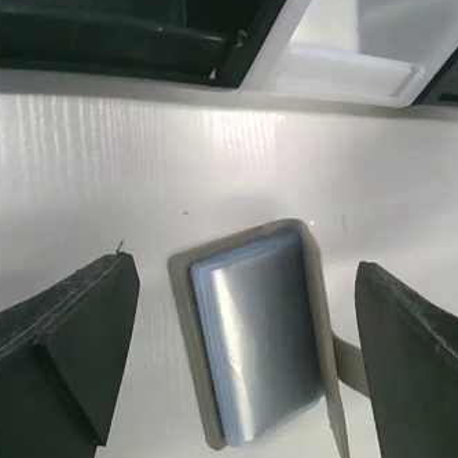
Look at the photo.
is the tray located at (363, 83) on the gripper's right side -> Yes
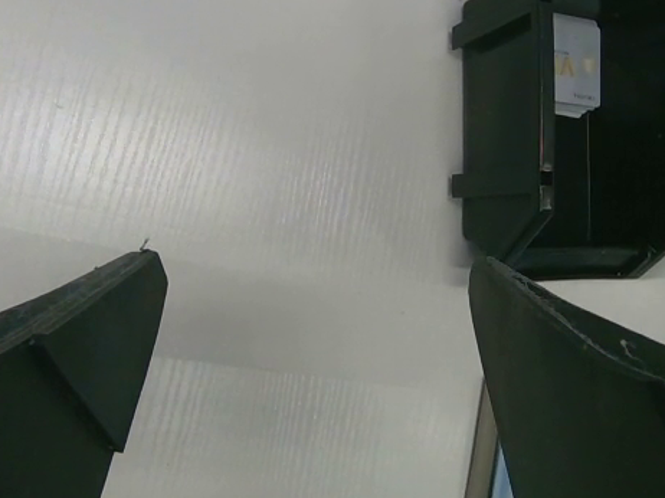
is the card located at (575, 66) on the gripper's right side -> Yes
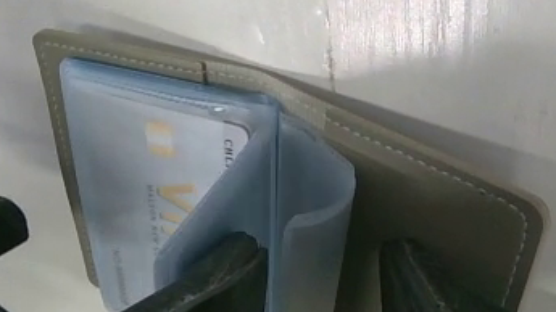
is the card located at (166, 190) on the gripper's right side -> No
